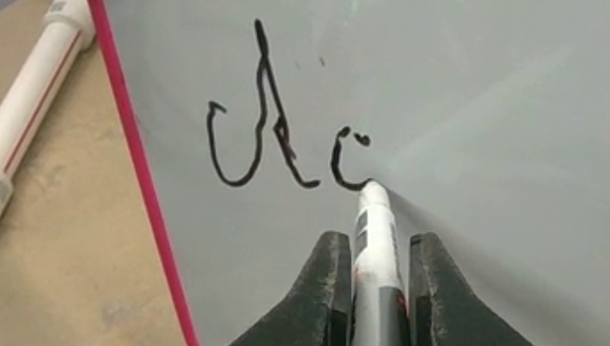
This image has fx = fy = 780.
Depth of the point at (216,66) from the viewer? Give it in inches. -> Approximately 9.3 inches.
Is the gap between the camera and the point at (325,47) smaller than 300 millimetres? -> yes
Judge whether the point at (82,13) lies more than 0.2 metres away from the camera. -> yes
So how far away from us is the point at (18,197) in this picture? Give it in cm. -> Looks like 47.6 centimetres.
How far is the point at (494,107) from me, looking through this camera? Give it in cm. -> The point at (494,107) sits about 19.1 centimetres away.
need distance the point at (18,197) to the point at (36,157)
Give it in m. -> Around 0.030 metres.
